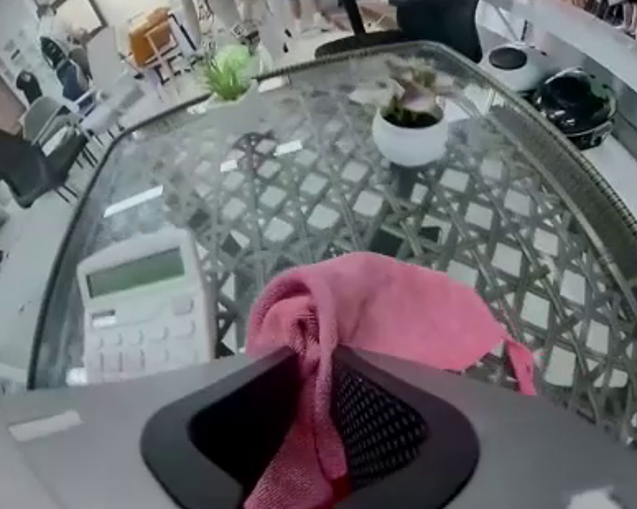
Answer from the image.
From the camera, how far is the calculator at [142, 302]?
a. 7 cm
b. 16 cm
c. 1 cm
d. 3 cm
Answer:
b
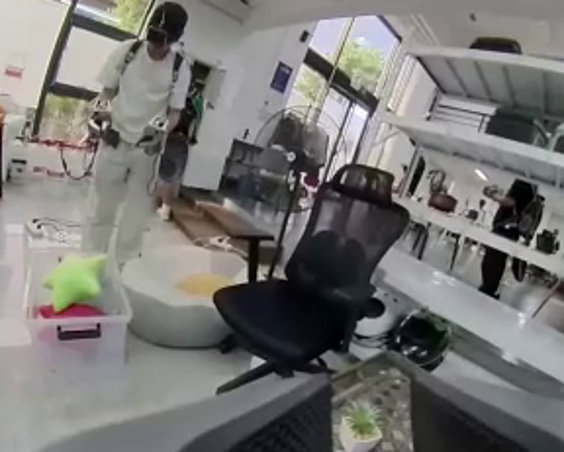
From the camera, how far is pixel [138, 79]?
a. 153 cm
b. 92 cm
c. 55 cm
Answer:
a
